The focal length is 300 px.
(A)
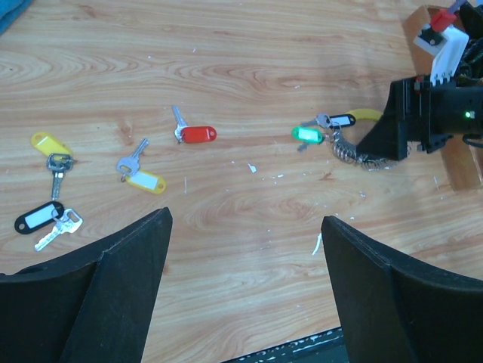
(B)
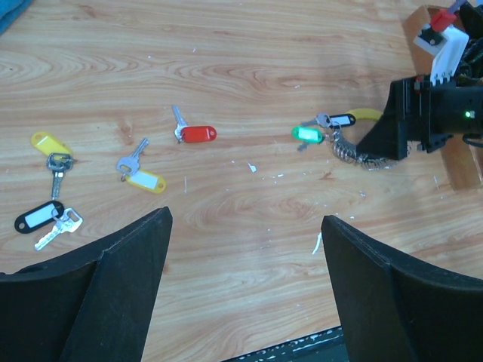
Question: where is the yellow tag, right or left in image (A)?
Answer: Left

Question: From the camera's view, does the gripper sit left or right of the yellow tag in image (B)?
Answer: Right

